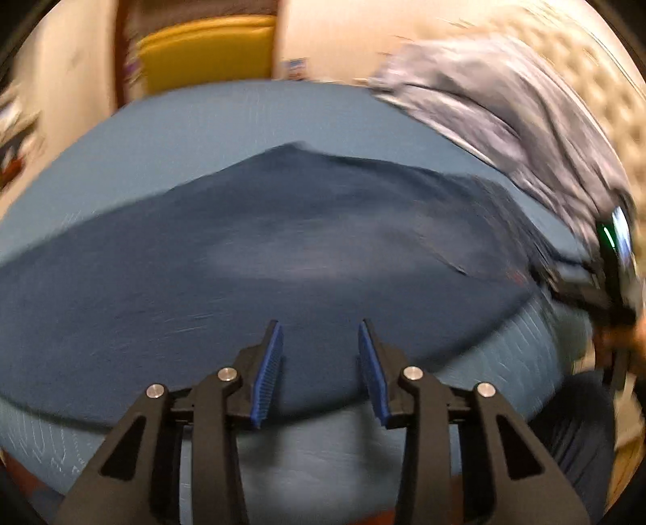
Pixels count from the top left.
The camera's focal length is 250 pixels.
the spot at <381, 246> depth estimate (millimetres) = 207
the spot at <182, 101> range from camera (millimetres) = 670
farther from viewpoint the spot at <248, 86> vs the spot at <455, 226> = spot at <248, 86>
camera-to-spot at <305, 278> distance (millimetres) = 179
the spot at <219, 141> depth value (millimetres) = 368
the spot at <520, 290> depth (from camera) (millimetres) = 196
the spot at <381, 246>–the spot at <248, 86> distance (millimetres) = 1167
